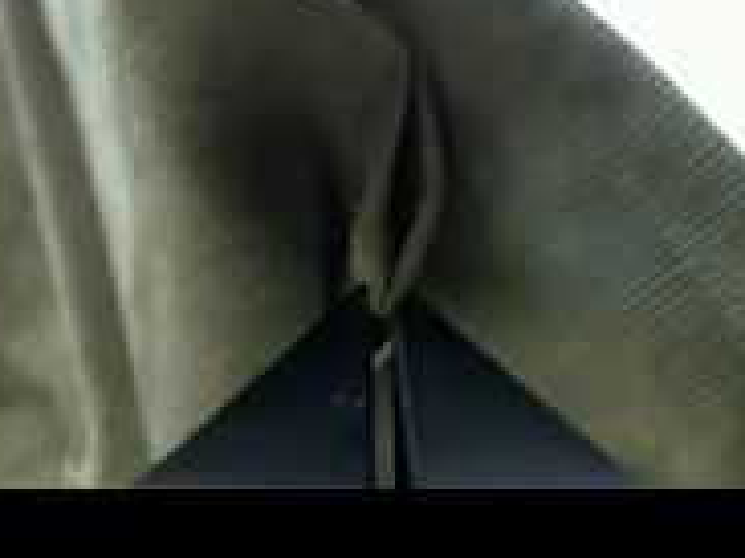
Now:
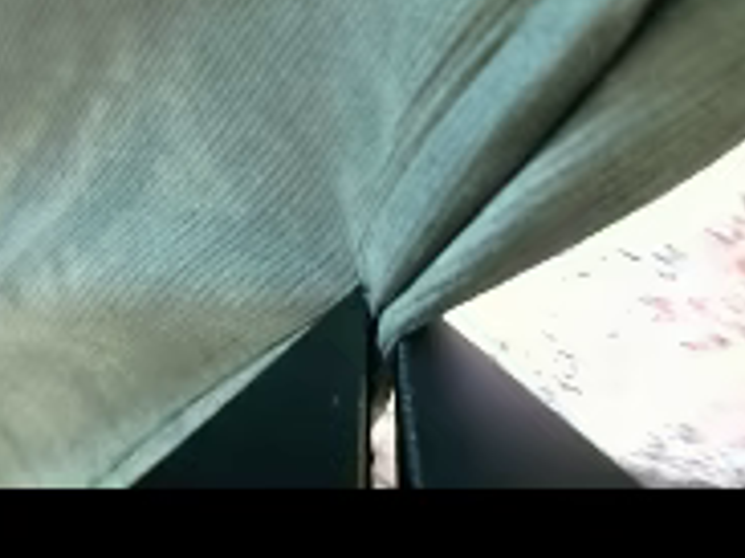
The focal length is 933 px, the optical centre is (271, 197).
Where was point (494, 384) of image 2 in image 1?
on the gripper
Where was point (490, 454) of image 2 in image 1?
on the gripper
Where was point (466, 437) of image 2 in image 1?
on the gripper
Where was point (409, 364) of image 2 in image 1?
on the gripper
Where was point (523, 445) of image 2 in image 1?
on the gripper
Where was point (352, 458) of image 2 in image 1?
on the gripper
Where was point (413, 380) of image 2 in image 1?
on the gripper
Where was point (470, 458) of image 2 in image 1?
on the gripper
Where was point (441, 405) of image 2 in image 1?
on the gripper
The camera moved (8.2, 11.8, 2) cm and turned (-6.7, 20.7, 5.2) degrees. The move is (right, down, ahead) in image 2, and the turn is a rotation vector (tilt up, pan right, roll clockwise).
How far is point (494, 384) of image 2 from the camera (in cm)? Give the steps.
In image 1: it moves with the camera, so can't triangulate
Estimated depth ≈ 12.3 cm
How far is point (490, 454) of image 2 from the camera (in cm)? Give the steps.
In image 1: it moves with the camera, so can't triangulate
Estimated depth ≈ 10.5 cm
